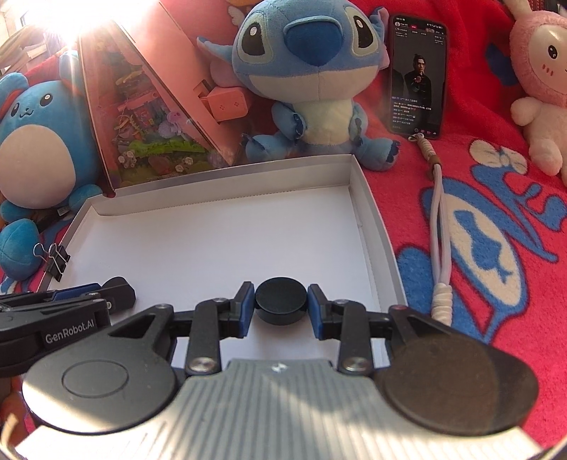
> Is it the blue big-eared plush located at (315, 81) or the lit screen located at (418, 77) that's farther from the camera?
The lit screen.
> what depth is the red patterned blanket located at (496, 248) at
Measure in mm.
169 millimeters.
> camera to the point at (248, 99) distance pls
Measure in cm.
25.4 centimeters.
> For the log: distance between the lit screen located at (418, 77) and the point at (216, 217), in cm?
29.7 centimeters.
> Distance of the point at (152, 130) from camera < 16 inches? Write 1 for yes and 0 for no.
1
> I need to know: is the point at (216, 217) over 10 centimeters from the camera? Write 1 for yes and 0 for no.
1
